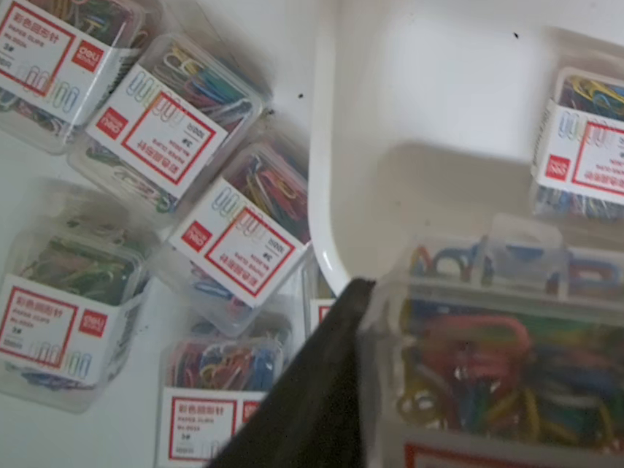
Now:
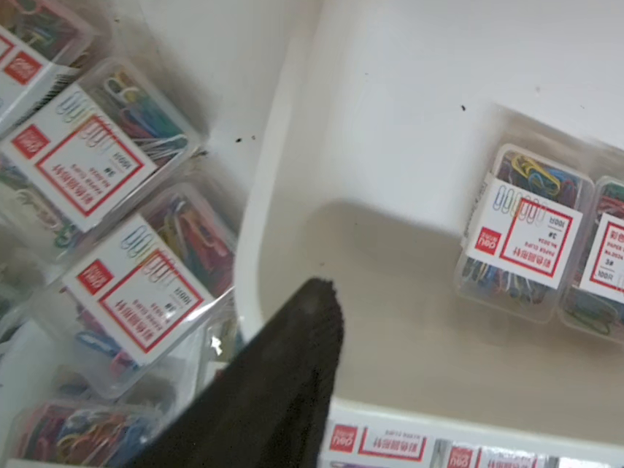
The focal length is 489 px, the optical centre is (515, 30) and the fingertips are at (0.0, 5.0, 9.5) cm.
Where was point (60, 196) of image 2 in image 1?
[150, 168]
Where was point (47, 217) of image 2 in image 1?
[144, 187]
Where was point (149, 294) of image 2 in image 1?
[247, 247]
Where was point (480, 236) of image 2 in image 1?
[549, 164]
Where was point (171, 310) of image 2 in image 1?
[268, 259]
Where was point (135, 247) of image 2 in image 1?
[225, 207]
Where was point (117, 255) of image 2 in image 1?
[211, 216]
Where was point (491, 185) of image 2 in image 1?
[554, 112]
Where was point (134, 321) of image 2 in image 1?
[239, 271]
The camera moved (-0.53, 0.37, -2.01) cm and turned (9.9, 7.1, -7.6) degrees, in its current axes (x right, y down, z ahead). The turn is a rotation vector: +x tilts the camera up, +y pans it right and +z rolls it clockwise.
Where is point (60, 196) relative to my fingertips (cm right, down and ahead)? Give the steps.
Match in image 1: (150, 168)
Lens distortion: small
Corrected for the turn = (150, 168) rotated by (-9.9, -7.1, 7.6) degrees = (-8, 223)
Shift in x = -8 - 60 = -68 px
Pixels from centre = -8 - 515 = -523 px
Depth = (focal length * move right - pixels from centre * move ahead) / shift = (489 * (-0.53) - (-523) * (-2.01)) / (-68) = (-259.17 - 1051.23) / (-68) = -1310.4 / (-68) = 19.3 cm
Right of the camera ~ -18.0 cm
Down from the camera ~ 6.1 cm
From the fingertips = (right, down, depth) - fingertips = (-18.0, 6.1, 19.3) - (0.0, 5.0, 9.5) = (-18.0, 1.1, 9.8) cm
If I closed now, would that point be between the fingertips? no
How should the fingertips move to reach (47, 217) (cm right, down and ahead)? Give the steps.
Match in image 1: (144, 187)
Lens distortion: small
Corrected for the turn = (144, 187) rotated by (-9.9, -7.1, 7.6) degrees = (-23, 246)
Shift in x = -23 - 47 = -70 px
Pixels from centre = -23 - 515 = -538 px
Depth = (focal length * move right - pixels from centre * move ahead) / shift = (489 * (-0.53) - (-538) * (-2.01)) / (-70) = (-259.17 - 1081.38) / (-70) = -1340.55 / (-70) = 19.2 cm
Right of the camera ~ -18.5 cm
Down from the camera ~ 6.9 cm
From the fingertips = (right, down, depth) - fingertips = (-18.5, 6.9, 19.2) - (0.0, 5.0, 9.5) = (-18.5, 1.9, 9.7) cm
If I closed now, would that point be between the fingertips? no
